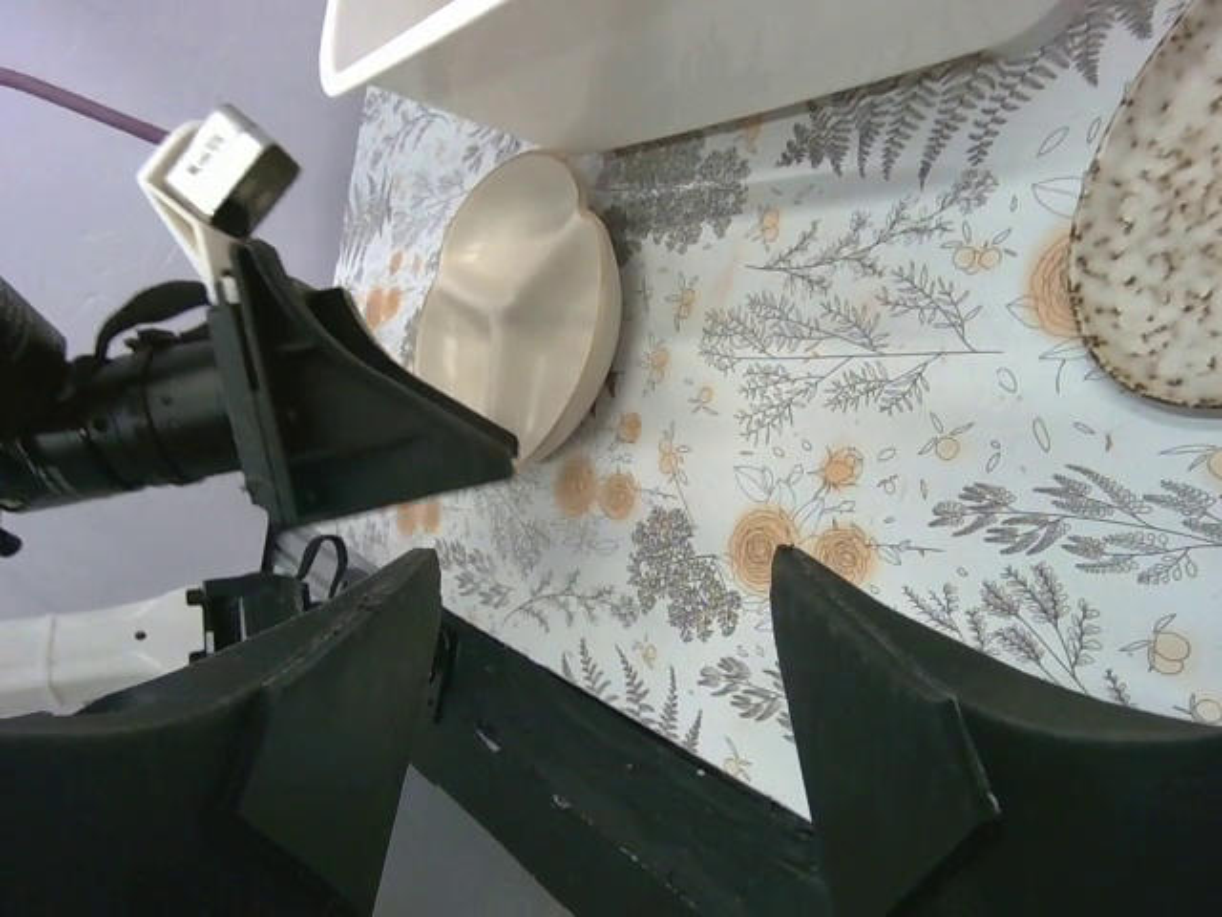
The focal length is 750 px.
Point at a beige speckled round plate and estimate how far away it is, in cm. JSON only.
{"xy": [1148, 220], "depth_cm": 24.8}
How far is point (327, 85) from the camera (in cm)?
38.2
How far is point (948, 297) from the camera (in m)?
0.302
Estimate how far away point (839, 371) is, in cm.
33.5
